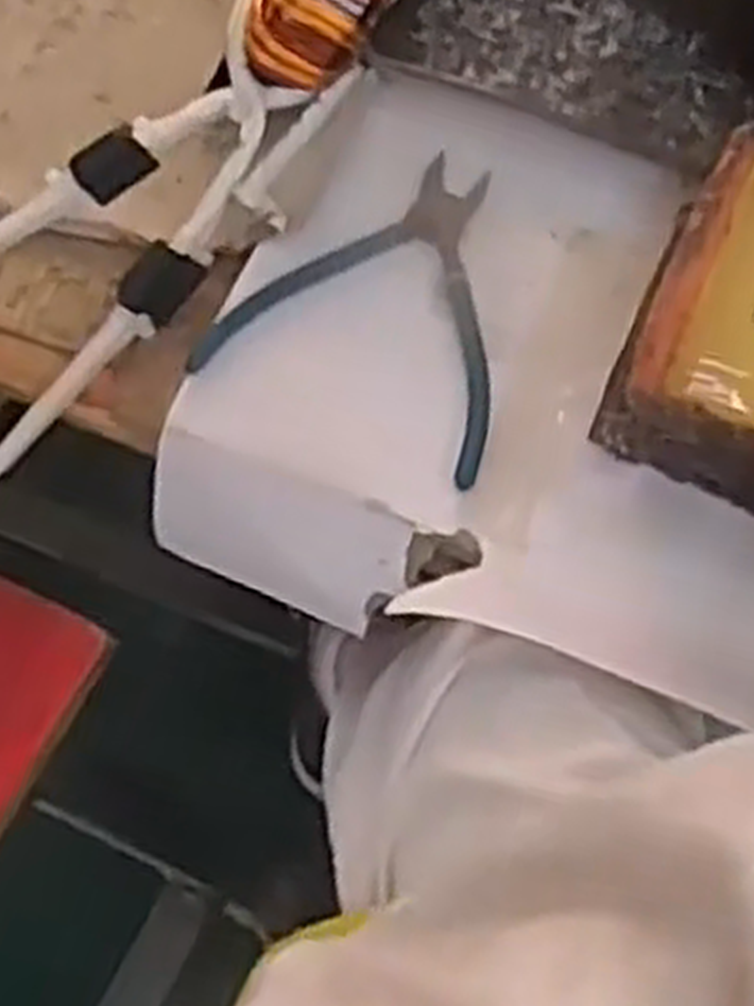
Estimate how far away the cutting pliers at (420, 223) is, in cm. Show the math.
Edges: (471, 186), (469, 489)
Actual span across the view ≈ 12.7 cm
Apparent span = √((471 − 469)² + (489 − 186)²) = 303 px
Focal length ≈ 1430 px
Distance = focal length × actual span ÷ apparent span = 1430 × 12.7 ÷ 303 = 59.9 cm
